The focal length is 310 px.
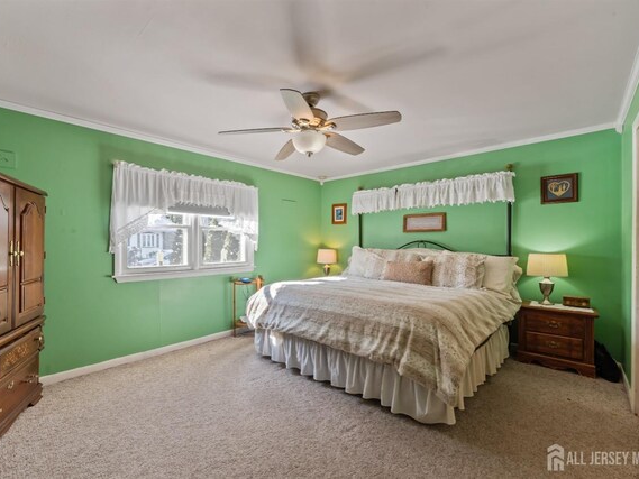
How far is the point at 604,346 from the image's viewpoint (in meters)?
3.25

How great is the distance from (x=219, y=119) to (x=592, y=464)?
369cm

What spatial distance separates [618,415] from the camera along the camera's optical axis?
2.32 metres

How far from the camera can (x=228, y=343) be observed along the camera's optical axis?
3.91 meters

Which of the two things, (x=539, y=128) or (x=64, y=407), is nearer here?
(x=64, y=407)

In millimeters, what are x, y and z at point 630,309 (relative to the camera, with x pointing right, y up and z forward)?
(2476, -556, 2602)

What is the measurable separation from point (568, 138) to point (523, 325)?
6.77 feet

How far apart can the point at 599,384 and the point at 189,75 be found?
421 cm

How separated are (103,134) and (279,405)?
312 cm

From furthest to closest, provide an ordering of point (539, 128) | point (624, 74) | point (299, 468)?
point (539, 128) → point (624, 74) → point (299, 468)

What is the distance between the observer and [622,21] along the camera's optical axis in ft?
5.79

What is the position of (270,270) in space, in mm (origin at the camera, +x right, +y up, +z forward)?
(-770, -484, 4776)

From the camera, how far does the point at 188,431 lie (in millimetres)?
2078

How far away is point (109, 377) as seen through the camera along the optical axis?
288 cm

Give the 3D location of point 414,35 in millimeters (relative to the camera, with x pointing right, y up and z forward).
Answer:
(549, 1184, 1833)

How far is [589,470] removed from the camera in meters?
1.80

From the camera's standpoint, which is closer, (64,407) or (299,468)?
(299,468)

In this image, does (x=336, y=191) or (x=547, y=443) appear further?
(x=336, y=191)

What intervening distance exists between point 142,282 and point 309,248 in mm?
2756

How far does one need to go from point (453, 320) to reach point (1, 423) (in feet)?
10.2

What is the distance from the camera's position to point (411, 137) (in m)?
3.58

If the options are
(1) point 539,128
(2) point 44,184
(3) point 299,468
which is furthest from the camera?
(1) point 539,128

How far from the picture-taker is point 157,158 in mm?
3535
